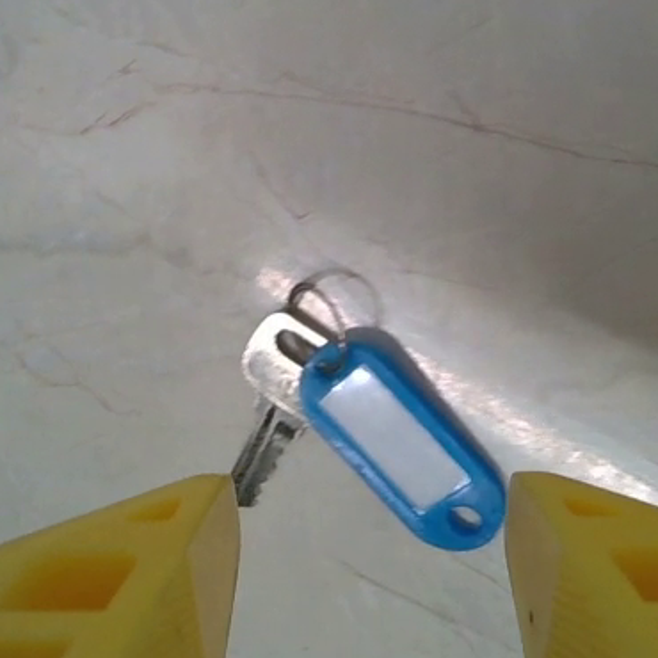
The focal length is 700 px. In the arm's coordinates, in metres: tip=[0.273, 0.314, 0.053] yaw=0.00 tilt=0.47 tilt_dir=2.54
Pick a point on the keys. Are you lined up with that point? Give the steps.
Keys: at (370, 425)
Spot straight below the gripper: (455, 392)
Gap right in the picture ≈ -0.017 m
Gap up in the picture ≈ -0.009 m
Picture right, in the arm's axes = (cos(yaw), sin(yaw)) = (cos(0.00), sin(0.00)) = (1.000, 0.000)
Picture up, in the arm's axes = (-sin(yaw), cos(yaw)) = (0.000, 1.000)
Move = gap right × picture right + gap up × picture up = -0.017 × (1.000, 0.000) + (-0.009) × (0.000, 1.000) = (-0.017, -0.009) m
Target = tip + move = (0.273, 0.314) + (-0.017, -0.009) = (0.256, 0.305) m
Distance to move = √((-0.017)² + (-0.009)²) = 0.019 m
Lined up (within 0.02 m)? 0.019 < 0.02, so yes
